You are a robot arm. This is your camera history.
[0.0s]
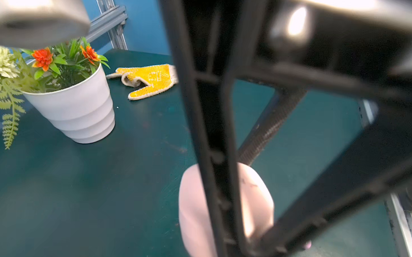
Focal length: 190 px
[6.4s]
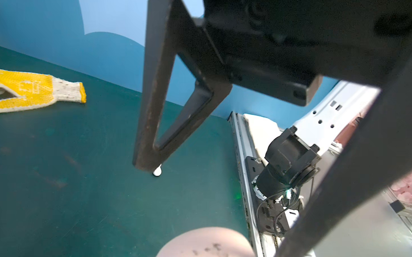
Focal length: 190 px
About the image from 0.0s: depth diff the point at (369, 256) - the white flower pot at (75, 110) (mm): -83
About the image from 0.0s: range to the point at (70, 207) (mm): 276
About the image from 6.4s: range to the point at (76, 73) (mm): 533
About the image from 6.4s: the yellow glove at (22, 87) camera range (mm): 400
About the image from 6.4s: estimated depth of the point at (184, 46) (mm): 86
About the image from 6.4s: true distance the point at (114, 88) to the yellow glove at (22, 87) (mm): 187
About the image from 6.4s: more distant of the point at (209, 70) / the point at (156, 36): point at (209, 70)
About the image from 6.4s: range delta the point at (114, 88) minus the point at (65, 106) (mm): 120
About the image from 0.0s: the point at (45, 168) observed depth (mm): 331
